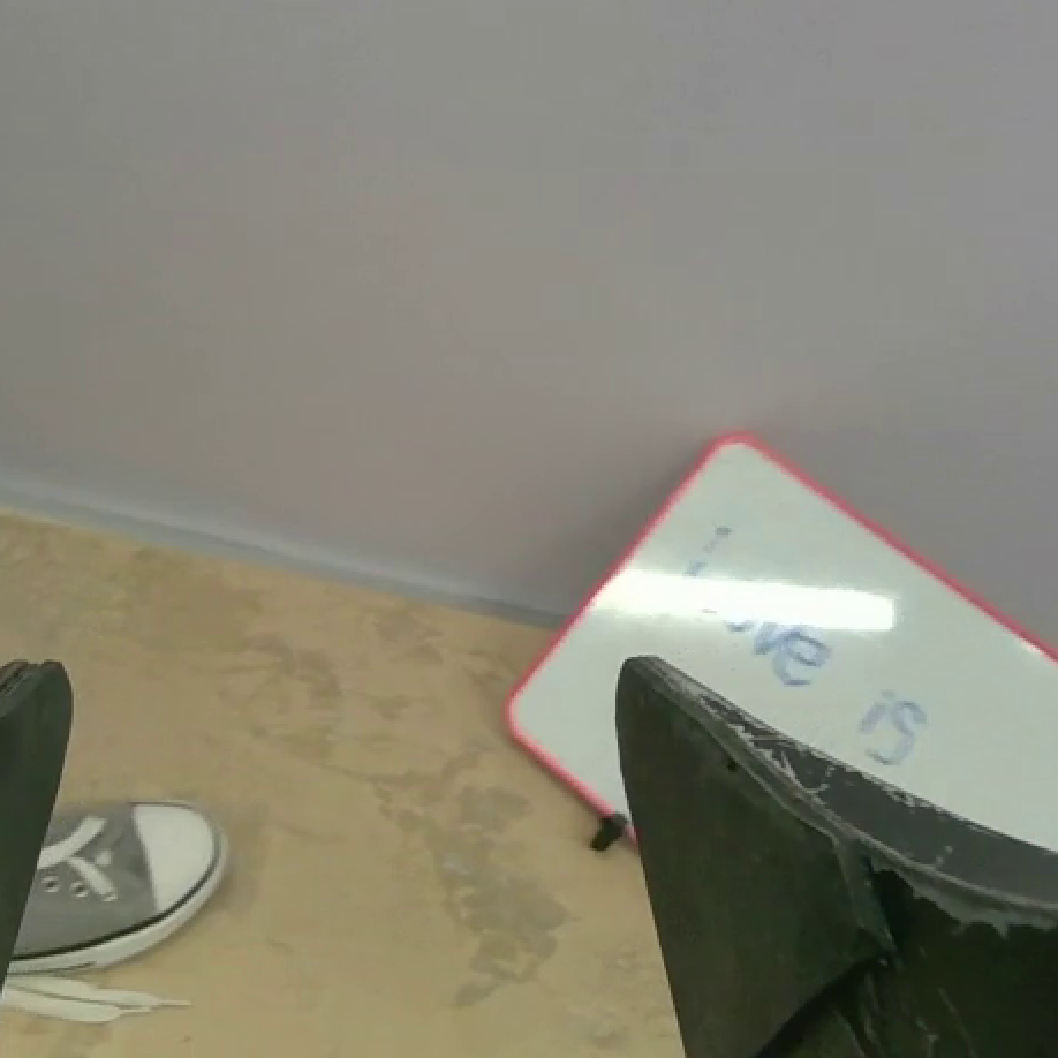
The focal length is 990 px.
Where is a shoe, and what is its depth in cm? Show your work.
Location: (134, 856)
Endpoints: (114, 805), (120, 960)
Apparent size = √((120 - 114)² + (960 - 805)²) = 155 px
Physical size ≈ 8.7 cm
Depth = focal length × physical size / apparent size = 990 × 8.7 / 155 = 55.6 cm
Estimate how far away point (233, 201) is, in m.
0.645
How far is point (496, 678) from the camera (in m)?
0.843
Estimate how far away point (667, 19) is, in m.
0.563
